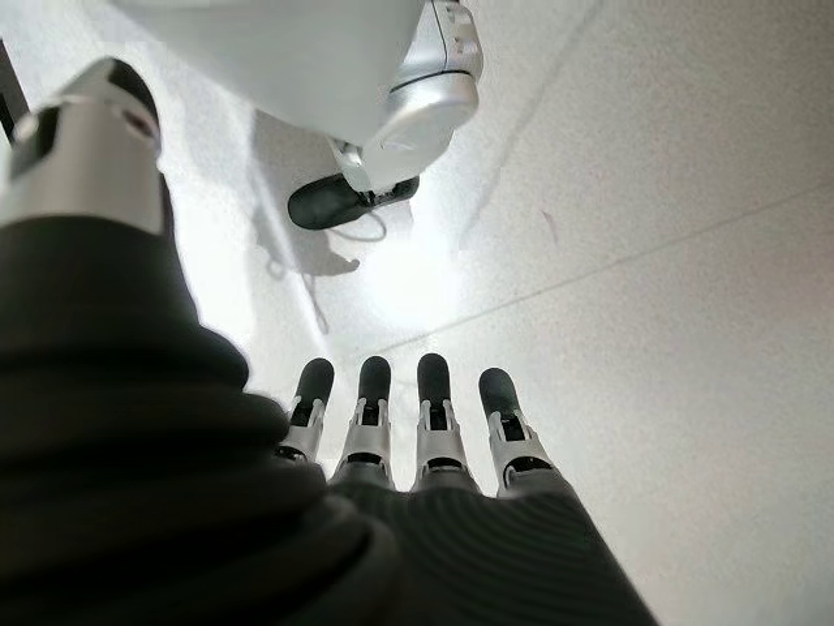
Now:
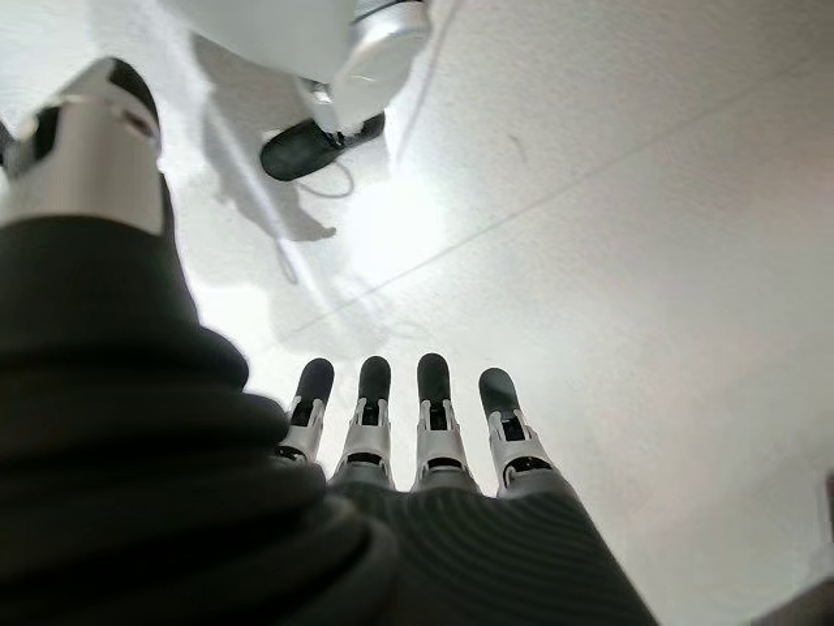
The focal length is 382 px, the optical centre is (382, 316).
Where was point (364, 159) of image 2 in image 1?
[391, 218]
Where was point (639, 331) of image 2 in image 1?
[664, 434]
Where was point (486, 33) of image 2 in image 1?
[528, 112]
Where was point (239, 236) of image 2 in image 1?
[250, 277]
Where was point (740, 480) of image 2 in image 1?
out of view
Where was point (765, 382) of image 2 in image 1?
[796, 507]
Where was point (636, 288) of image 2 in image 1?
[664, 386]
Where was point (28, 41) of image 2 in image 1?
[76, 60]
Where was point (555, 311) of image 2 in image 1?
[575, 399]
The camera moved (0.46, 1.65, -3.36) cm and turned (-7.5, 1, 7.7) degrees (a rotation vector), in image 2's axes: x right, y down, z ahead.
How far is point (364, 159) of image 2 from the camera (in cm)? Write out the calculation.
Match in image 1: (391, 218)
Lens distortion: small
Without the rotation = (391, 218) rotated by (7.5, -1, -7.7) degrees = (367, 163)
Shift in y = 163 - 159 = 4 px, too small to triangulate
Depth: about 51.6 cm
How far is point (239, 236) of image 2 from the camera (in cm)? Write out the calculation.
Match in image 1: (250, 277)
Lens distortion: small
Without the rotation = (250, 277) rotated by (7.5, -1, -7.7) degrees = (232, 244)
Shift in y = 244 - 236 = 8 px, too small to triangulate
Depth: about 50.9 cm
